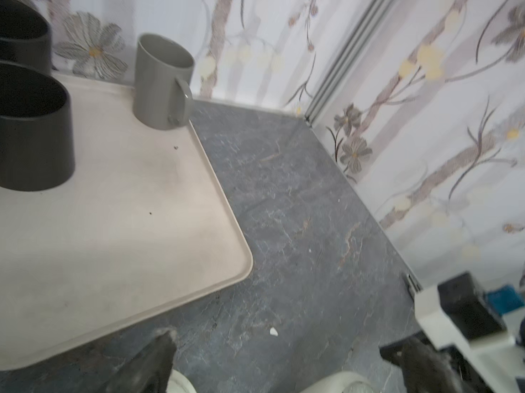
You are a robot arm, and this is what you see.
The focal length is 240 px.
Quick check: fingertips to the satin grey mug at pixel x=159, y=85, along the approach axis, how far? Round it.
That'd be 35 cm.

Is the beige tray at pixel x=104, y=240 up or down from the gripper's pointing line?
Shift down.

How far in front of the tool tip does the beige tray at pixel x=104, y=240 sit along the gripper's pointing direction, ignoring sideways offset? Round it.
That'd be 18 cm.

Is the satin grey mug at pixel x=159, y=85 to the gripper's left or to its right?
Going by the photo, left.

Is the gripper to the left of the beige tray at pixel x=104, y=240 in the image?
No

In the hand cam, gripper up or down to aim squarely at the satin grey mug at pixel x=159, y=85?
I'd say up.

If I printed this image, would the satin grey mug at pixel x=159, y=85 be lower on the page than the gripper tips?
No.

